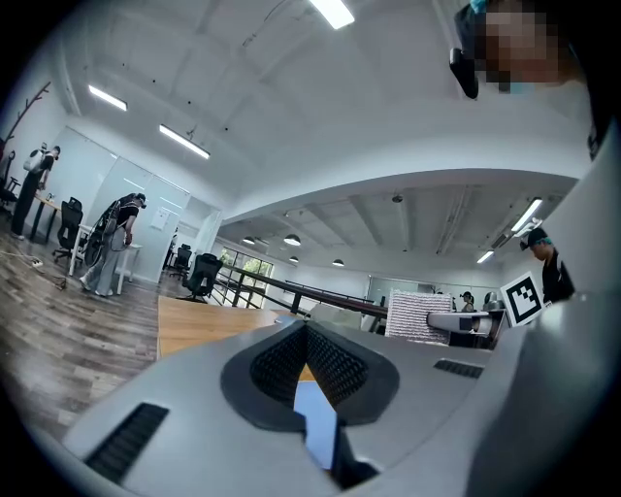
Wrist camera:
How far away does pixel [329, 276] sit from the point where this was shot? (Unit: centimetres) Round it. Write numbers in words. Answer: Five hundred ninety centimetres.
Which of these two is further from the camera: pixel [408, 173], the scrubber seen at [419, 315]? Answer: Pixel [408, 173].
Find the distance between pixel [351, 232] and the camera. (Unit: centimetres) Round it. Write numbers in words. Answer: Five hundred eighteen centimetres.
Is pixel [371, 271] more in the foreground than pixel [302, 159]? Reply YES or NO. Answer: NO.
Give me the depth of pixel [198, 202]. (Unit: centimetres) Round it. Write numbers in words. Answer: Three hundred twenty-seven centimetres.
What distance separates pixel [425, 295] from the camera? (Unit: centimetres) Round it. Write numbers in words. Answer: Twenty-one centimetres.
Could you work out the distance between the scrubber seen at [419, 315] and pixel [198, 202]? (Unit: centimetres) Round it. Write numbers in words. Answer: Four hundred fifty-seven centimetres.
